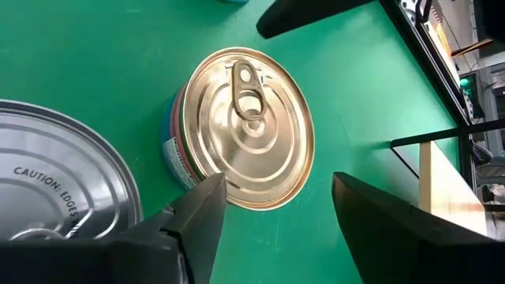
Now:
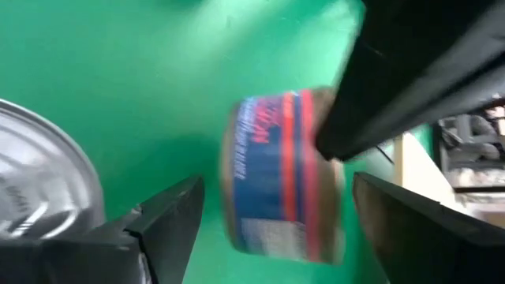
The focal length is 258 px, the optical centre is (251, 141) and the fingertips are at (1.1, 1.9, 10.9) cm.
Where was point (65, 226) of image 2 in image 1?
[110, 227]
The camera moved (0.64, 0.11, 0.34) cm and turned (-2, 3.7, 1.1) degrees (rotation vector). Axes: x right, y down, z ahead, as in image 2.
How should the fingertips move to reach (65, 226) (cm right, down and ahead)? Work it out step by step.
Same point in image 1: (110, 227)
Lens distortion: small
Without the rotation = (110, 227) rotated by (2, -3.7, -1.1) degrees = (91, 223)
Parallax in x = 91 - 65 = 26 px
Pixels from centre = 91 - 251 = -160 px
Depth = (focal length · move right - pixels from centre · move ahead) / parallax = (258 · 0.64 - (-160) · 0.34) / 26 = (165.12 - (-54.4)) / 26 = 219.52 / 26 = 8.4 cm
Right of the camera = (x - centre x) · depth / focal length = (65 - 251) · 8.4 / 258 = -6.1 cm
Down from the camera = (y - centre y) · depth / focal length = (226 - 141) · 8.4 / 258 = 2.8 cm
From the fingertips = (right, down, depth) - fingertips = (-6.1, 2.8, 8.4) - (1.1, 1.9, 10.9) = (-7.2, 0.9, -2.5) cm
Between the fingers? no
